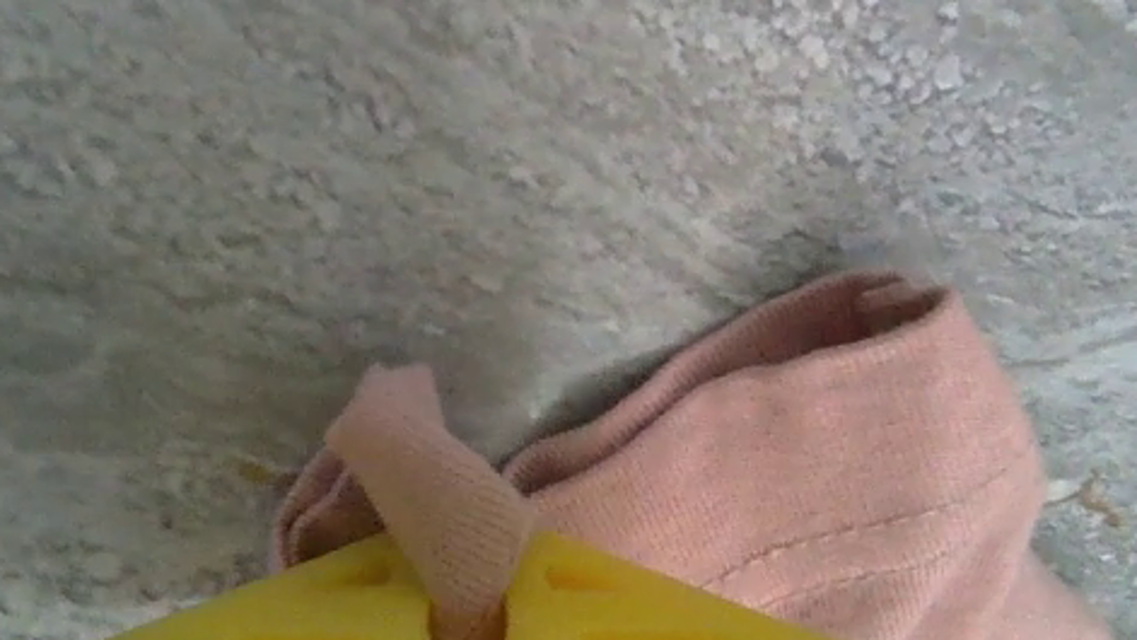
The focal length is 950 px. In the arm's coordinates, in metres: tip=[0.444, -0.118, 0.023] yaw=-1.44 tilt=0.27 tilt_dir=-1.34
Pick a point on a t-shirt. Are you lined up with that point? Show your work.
T-shirt: at (438, 493)
Where the gripper would land: (455, 548)
Offset right in the image: about -0.005 m
Offset up in the image: about 0.021 m
Image right, in the arm's axes = (cos(yaw), sin(yaw)) = (cos(-1.44), sin(-1.44)) = (0.130, -0.991)
Image up, in the arm's axes = (-sin(yaw), cos(yaw)) = (0.991, 0.130)
Move = offset right * image right + offset up * image up = -0.005 * (0.130, -0.991) + 0.021 * (0.991, 0.130) = (0.020, 0.008) m
Goal = tip + move = (0.444, -0.118) + (0.020, 0.008) = (0.464, -0.110) m
Length of the move = sqrt(0.020^2 + 0.008^2) = 0.022 m
Lined up (within 0.02 m)? 0.022 >= 0.02, so no
